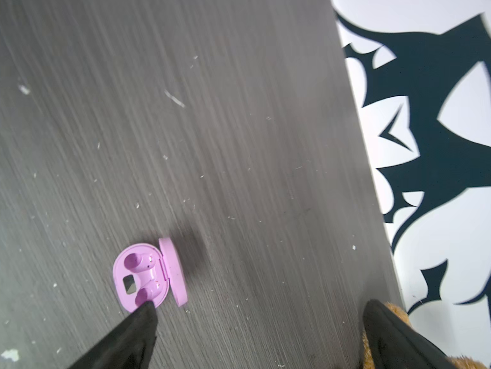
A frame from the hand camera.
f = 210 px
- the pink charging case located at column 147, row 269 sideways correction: left by 11cm
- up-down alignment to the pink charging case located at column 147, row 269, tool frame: down by 6cm
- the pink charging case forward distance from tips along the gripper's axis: 8cm
